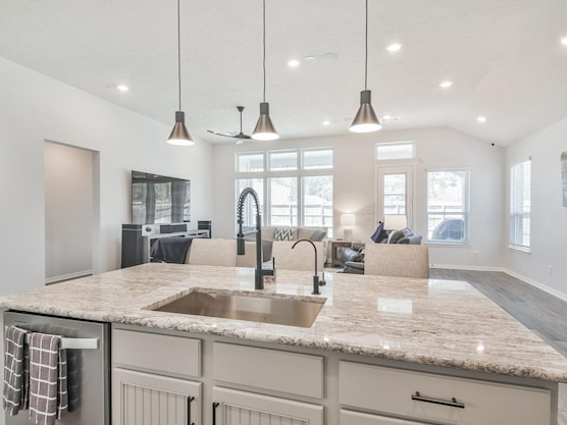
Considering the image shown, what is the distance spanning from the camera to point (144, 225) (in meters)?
5.32

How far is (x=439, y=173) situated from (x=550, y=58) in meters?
3.57

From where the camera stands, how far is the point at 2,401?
1.36 meters

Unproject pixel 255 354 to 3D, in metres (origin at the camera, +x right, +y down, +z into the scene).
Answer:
(-0.10, 0.50, 1.07)

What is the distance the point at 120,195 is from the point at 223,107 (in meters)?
2.35

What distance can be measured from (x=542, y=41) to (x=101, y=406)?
457 centimetres

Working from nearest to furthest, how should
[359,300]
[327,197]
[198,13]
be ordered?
[359,300] < [198,13] < [327,197]

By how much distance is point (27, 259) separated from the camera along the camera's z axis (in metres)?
3.92

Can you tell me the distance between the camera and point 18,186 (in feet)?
12.5

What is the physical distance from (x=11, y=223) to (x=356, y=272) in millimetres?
4318

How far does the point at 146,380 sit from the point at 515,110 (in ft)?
19.1

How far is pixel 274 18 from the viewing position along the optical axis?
2851 millimetres

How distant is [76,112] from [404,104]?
5223 mm

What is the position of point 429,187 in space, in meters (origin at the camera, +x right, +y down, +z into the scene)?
(3.26, -0.57, 6.82)

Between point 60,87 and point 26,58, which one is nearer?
point 26,58

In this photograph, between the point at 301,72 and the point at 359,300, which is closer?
the point at 359,300

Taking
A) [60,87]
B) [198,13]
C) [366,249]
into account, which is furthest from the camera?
[60,87]

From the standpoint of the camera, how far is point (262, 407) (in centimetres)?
106

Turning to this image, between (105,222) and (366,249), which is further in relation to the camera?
(105,222)

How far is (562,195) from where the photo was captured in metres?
4.38

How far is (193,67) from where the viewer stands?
385 cm

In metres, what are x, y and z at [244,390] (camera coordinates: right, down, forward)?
(-0.14, 0.64, 1.09)

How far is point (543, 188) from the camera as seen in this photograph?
16.2 feet
